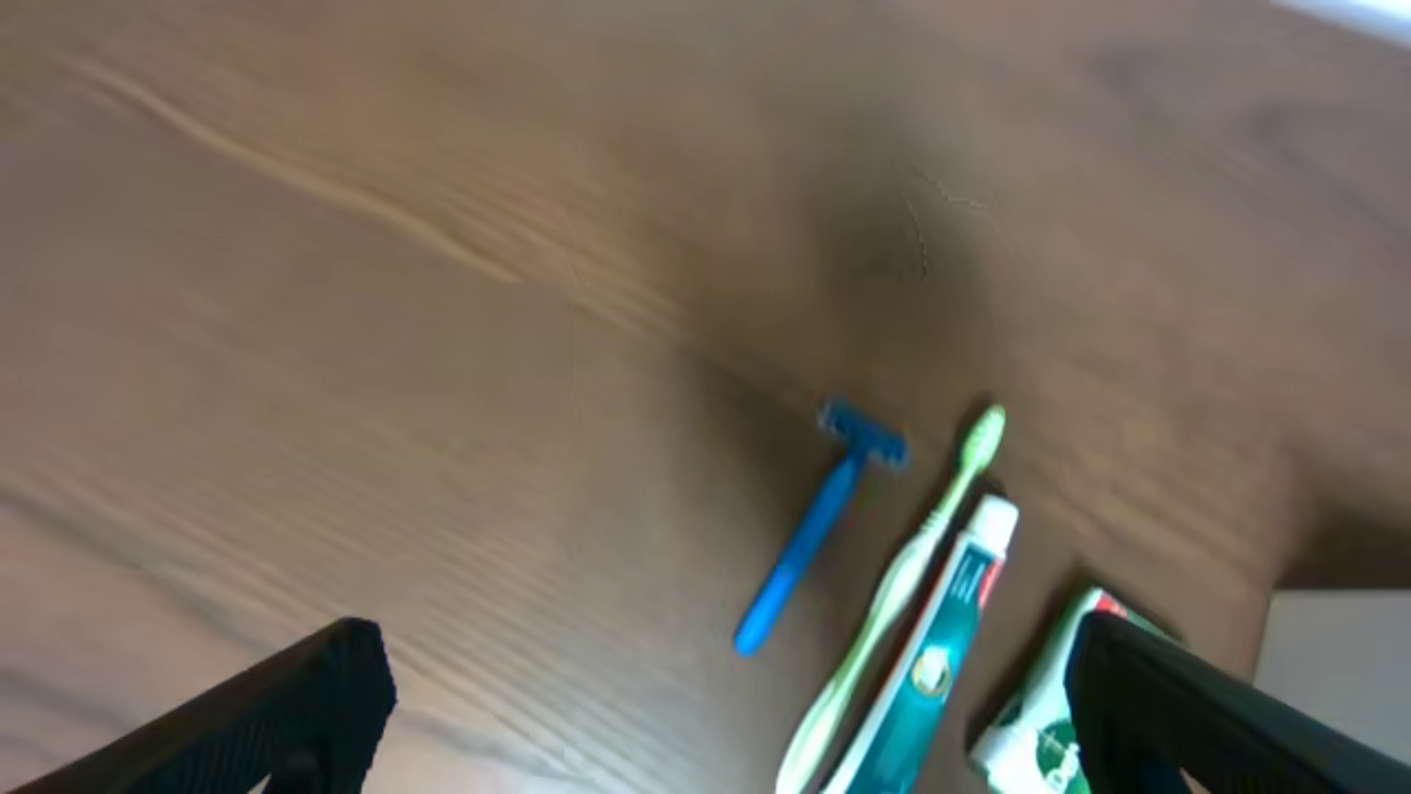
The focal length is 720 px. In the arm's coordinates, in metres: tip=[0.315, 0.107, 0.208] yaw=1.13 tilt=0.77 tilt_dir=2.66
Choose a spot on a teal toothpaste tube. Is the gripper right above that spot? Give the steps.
Teal toothpaste tube: pixel (894, 720)
Going straight down, the gripper lands at: (690, 637)
Offset right in the picture ≈ 0.081 m
Offset up in the picture ≈ -0.031 m
Picture right, in the arm's axes = (cos(yaw), sin(yaw)) = (cos(1.13), sin(1.13)) = (0.427, 0.904)
Picture up, in the arm's axes = (-sin(yaw), cos(yaw)) = (-0.904, 0.427)
Move = offset right * picture right + offset up * picture up = 0.081 * (0.427, 0.904) + (-0.031) * (-0.904, 0.427) = (0.063, 0.060) m
Target = tip + move = (0.315, 0.107) + (0.063, 0.060) = (0.378, 0.167) m
Distance to move = sqrt(0.063^2 + 0.060^2) = 0.087 m
Lined up (within 0.02 m)? 0.087 >= 0.02, so no
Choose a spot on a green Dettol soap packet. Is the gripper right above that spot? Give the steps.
Green Dettol soap packet: pixel (1026, 748)
Going straight down, the gripper lands at: (690, 637)
Offset right in the picture ≈ 0.127 m
Offset up in the picture ≈ -0.040 m
Picture right, in the arm's axes = (cos(yaw), sin(yaw)) = (cos(1.13), sin(1.13)) = (0.427, 0.904)
Picture up, in the arm's axes = (-sin(yaw), cos(yaw)) = (-0.904, 0.427)
Move = offset right * picture right + offset up * picture up = 0.127 * (0.427, 0.904) + (-0.040) * (-0.904, 0.427) = (0.090, 0.098) m
Target = tip + move = (0.315, 0.107) + (0.090, 0.098) = (0.405, 0.205) m
Distance to move = sqrt(0.090^2 + 0.098^2) = 0.133 m
Lined up (within 0.02 m)? 0.133 >= 0.02, so no
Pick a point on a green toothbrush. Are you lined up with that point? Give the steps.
Green toothbrush: pixel (816, 731)
Going straight down, the gripper lands at: (690, 637)
Offset right in the picture ≈ 0.052 m
Offset up in the picture ≈ -0.037 m
Picture right, in the arm's axes = (cos(yaw), sin(yaw)) = (cos(1.13), sin(1.13)) = (0.427, 0.904)
Picture up, in the arm's axes = (-sin(yaw), cos(yaw)) = (-0.904, 0.427)
Move = offset right * picture right + offset up * picture up = 0.052 * (0.427, 0.904) + (-0.037) * (-0.904, 0.427) = (0.056, 0.031) m
Target = tip + move = (0.315, 0.107) + (0.056, 0.031) = (0.371, 0.138) m
Distance to move = sqrt(0.056^2 + 0.031^2) = 0.064 m
Lined up (within 0.02 m)? 0.064 >= 0.02, so no
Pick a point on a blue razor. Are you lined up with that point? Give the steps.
Blue razor: pixel (874, 442)
Going straight down, the gripper lands at: (690, 637)
Offset right in the picture ≈ 0.082 m
Offset up in the picture ≈ 0.084 m
Picture right, in the arm's axes = (cos(yaw), sin(yaw)) = (cos(1.13), sin(1.13)) = (0.427, 0.904)
Picture up, in the arm's axes = (-sin(yaw), cos(yaw)) = (-0.904, 0.427)
Move = offset right * picture right + offset up * picture up = 0.082 * (0.427, 0.904) + 0.084 * (-0.904, 0.427) = (-0.041, 0.110) m
Target = tip + move = (0.315, 0.107) + (-0.041, 0.110) = (0.274, 0.217) m
Distance to move = sqrt((-0.041)^2 + 0.110^2) = 0.117 m
Lined up (within 0.02 m)? 0.117 >= 0.02, so no
